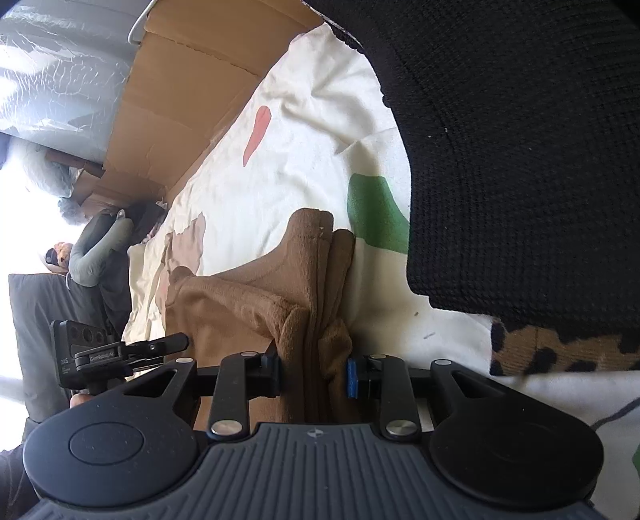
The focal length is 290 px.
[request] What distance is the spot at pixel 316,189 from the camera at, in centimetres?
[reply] 19.2
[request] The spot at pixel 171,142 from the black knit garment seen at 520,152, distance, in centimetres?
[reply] 65.4
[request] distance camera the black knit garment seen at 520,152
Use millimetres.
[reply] 57
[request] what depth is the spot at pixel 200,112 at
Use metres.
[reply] 0.448
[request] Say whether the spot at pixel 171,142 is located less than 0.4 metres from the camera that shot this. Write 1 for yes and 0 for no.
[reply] 0
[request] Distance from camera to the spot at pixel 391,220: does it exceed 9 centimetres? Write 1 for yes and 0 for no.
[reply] 1
